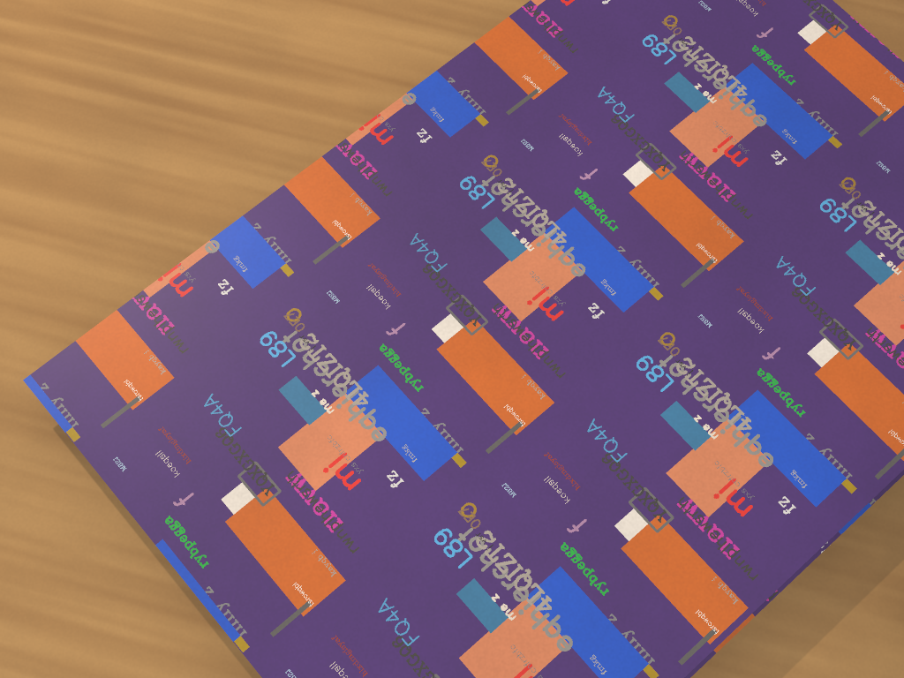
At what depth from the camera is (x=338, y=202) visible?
1.170ft

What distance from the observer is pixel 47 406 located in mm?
336

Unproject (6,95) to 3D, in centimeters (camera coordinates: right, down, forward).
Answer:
(-12.9, -7.1, 38.3)

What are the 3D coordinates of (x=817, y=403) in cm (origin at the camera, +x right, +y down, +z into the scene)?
(9.3, 1.6, 33.7)

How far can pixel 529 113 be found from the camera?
367 millimetres

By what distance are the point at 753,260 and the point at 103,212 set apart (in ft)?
0.59

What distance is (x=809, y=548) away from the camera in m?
0.32

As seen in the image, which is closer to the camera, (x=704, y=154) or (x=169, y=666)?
(x=169, y=666)

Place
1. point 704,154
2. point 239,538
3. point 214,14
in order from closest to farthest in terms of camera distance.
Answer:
point 239,538 → point 704,154 → point 214,14

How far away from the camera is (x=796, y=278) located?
1.147ft

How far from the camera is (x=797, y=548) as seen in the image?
0.32 m

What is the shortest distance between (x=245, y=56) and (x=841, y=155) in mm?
173

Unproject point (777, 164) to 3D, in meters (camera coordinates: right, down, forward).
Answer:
(0.089, -0.048, 0.362)

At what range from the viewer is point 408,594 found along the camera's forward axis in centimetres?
31.9

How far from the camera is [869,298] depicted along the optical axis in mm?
348

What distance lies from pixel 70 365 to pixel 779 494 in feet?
0.60

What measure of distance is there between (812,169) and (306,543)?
0.17m

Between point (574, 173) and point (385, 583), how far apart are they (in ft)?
0.40

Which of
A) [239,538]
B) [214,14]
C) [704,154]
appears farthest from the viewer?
[214,14]

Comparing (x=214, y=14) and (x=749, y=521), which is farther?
(x=214, y=14)

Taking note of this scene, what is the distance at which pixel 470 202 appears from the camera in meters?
0.36

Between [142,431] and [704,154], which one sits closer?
[142,431]

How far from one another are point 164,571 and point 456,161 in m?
0.13
